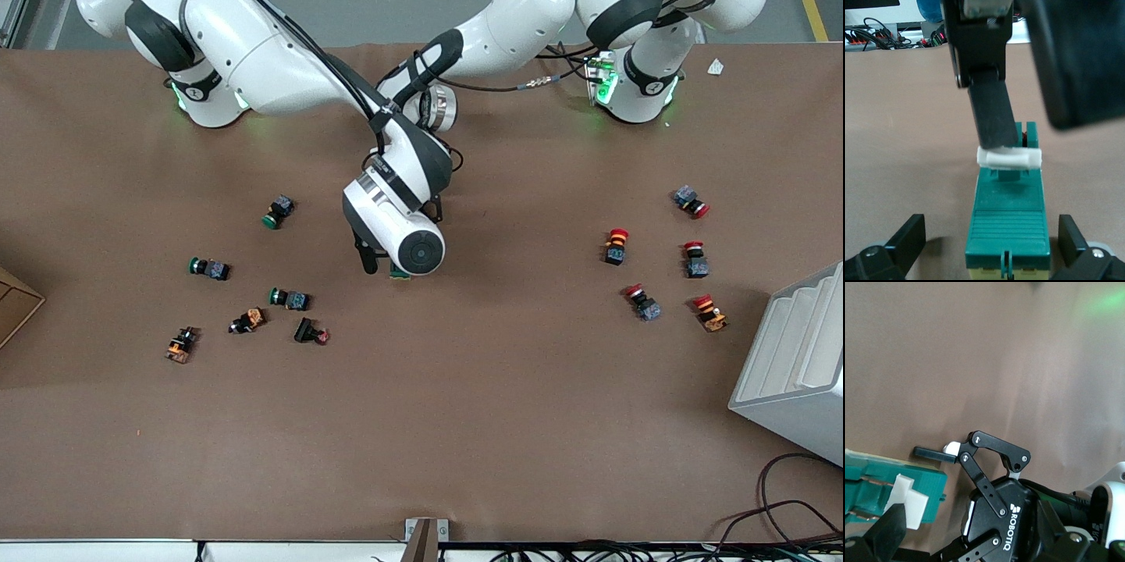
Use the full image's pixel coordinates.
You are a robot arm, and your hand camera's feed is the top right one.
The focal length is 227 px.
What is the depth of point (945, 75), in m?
0.44
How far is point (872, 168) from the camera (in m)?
0.21
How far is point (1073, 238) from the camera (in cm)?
12.0
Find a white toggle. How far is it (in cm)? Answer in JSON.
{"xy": [1010, 158], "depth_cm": 12.7}
